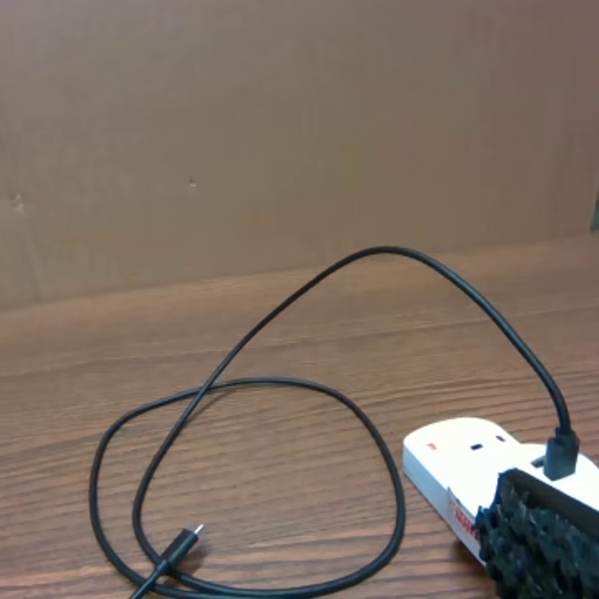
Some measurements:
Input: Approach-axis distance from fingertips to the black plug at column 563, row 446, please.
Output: around 116 millimeters
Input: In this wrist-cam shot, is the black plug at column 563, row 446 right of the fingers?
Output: yes
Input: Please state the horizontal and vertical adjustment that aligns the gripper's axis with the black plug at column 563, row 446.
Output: right by 145 millimeters; down by 87 millimeters
